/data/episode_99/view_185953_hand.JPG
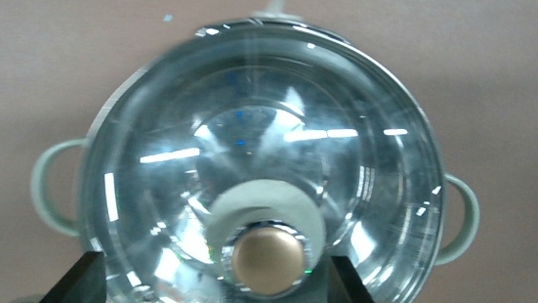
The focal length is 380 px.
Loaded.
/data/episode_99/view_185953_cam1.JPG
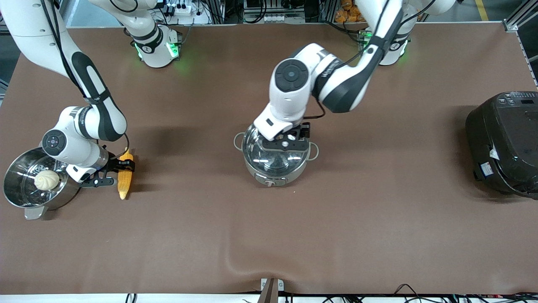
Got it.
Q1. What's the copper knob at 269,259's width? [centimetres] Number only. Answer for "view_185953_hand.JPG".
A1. 3.7

